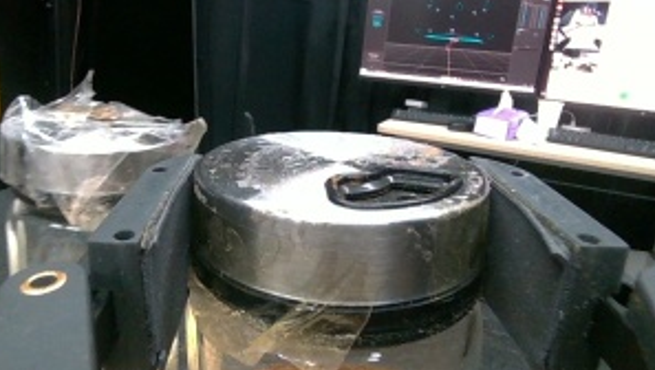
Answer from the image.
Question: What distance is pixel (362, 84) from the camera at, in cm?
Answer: The camera is 205.2 cm from pixel (362, 84).

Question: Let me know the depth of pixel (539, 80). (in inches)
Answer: 63.8 in, roughly.

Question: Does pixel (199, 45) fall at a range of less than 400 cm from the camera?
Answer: yes

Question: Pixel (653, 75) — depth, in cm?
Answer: Pixel (653, 75) sits about 146.3 cm away.

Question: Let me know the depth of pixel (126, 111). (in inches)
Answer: Maybe 6.5 in.

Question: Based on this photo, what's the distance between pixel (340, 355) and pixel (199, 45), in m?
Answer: That's roughly 1.567 m.

